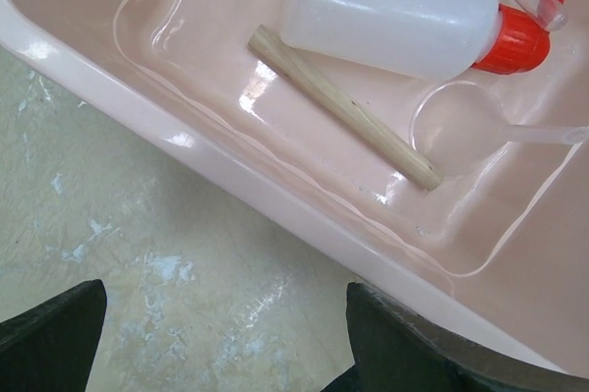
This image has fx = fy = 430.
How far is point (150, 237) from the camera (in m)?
0.29
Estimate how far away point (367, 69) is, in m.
0.27
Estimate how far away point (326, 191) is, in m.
0.28
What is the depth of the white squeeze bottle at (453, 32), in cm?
23.6
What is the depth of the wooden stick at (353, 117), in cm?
27.7
